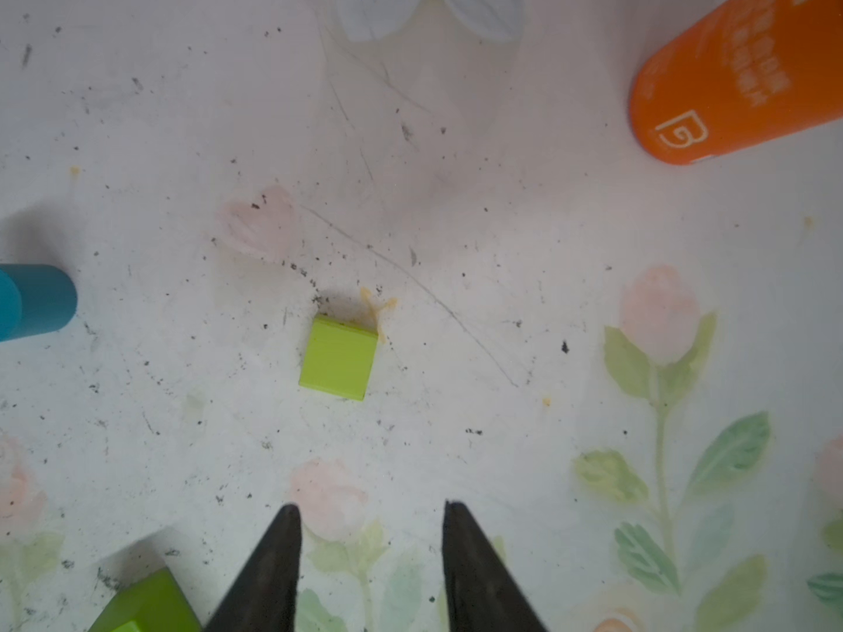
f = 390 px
In the actual world, the loose lime-green cube at pixel (338, 359) is how far from the tabletop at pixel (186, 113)?
Options: 10.6 inches | 5.0 inches | 7.3 inches
Answer: 5.0 inches
What's the actual width across the loose lime-green cube?
Options: 0.3 inches | 1.2 inches | 0.1 inches | 0.6 inches
Answer: 1.2 inches
What is the depth value of the tabletop?
Options: 7.1 inches | 4.1 inches
Answer: 7.1 inches
